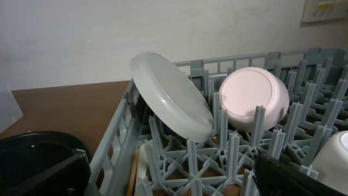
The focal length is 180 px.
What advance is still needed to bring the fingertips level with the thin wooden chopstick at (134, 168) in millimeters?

133

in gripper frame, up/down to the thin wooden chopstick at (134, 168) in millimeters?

142 down

